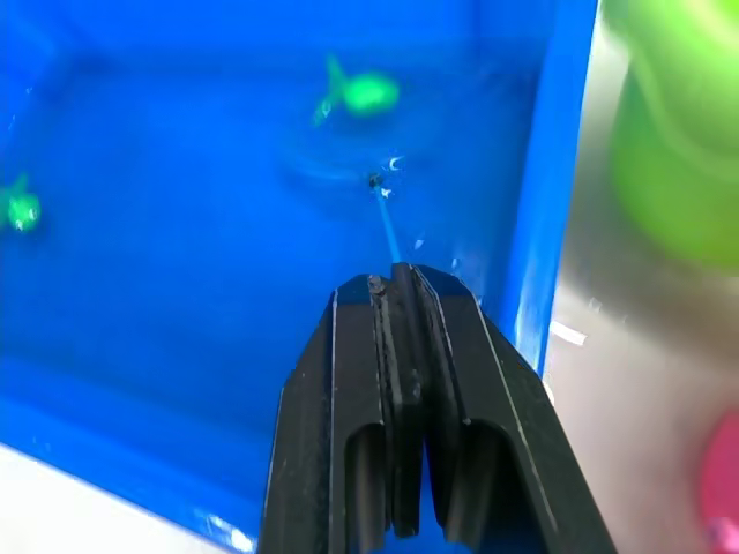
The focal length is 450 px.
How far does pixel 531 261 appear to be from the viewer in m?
0.095

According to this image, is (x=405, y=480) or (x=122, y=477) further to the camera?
(x=122, y=477)

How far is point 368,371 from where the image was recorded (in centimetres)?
6.1

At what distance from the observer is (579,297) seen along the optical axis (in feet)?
0.584

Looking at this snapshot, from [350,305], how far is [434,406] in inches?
0.82

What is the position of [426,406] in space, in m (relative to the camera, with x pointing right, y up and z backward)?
(0.008, -0.018, -0.062)

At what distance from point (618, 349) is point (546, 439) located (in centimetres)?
13.5

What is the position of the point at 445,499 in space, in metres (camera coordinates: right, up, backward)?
(0.011, -0.032, -0.063)

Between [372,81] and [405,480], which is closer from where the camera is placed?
[405,480]

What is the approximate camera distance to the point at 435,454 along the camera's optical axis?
0.204 feet

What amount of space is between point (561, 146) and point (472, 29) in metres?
0.093

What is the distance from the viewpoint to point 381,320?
7.1 centimetres

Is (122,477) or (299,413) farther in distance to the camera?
(122,477)

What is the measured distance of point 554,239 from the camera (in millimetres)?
96

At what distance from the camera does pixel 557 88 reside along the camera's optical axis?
0.109 metres

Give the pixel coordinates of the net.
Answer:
(389, 219)

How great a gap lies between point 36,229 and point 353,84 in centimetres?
16.6

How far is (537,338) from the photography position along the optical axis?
0.090 meters

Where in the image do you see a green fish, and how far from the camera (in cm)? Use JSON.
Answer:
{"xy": [360, 92], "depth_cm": 18.3}
